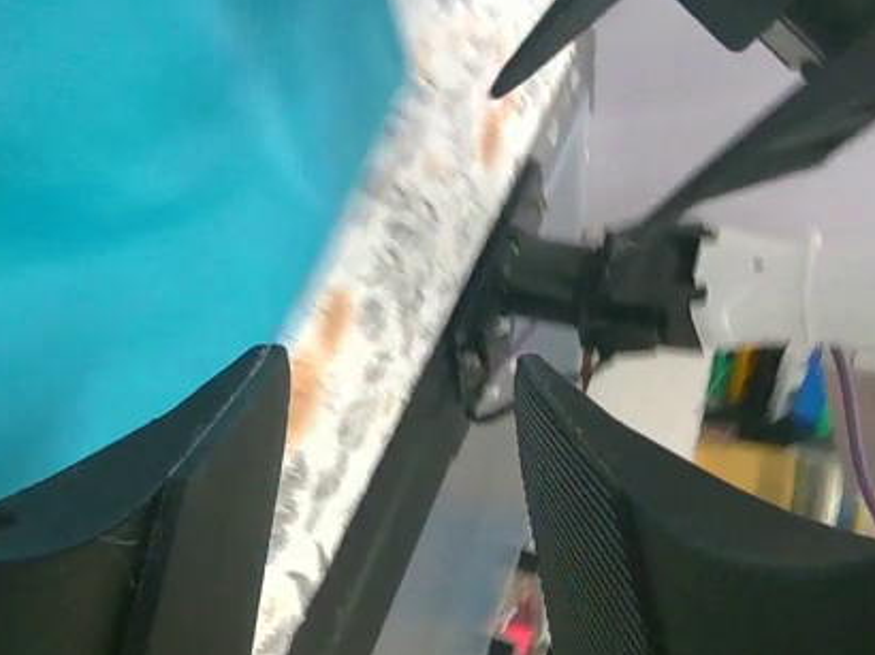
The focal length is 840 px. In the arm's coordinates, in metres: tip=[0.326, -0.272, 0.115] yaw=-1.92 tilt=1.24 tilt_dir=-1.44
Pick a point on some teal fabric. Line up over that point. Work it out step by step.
Teal fabric: at (69, 73)
Where the gripper would land: (34, 288)
Gap right in the picture ≈ 0.018 m
Gap up in the picture ≈ 0.043 m
Picture right, in the arm's axes = (cos(yaw), sin(yaw)) = (cos(-1.92), sin(-1.92)) = (-0.342, -0.940)
Picture up, in the arm's axes = (-sin(yaw), cos(yaw)) = (0.940, -0.342)
Move = gap right · picture right + gap up · picture up = 0.018 · (-0.342, -0.940) + 0.043 · (0.940, -0.342) = (0.034, -0.032) m
Target = tip + move = (0.326, -0.272) + (0.034, -0.032) = (0.360, -0.304) m
Length of the move = √(0.034² + (-0.032)²) = 0.047 m
Lined up to begin with (within 0.02 m)? 0.047 ≥ 0.02, so no
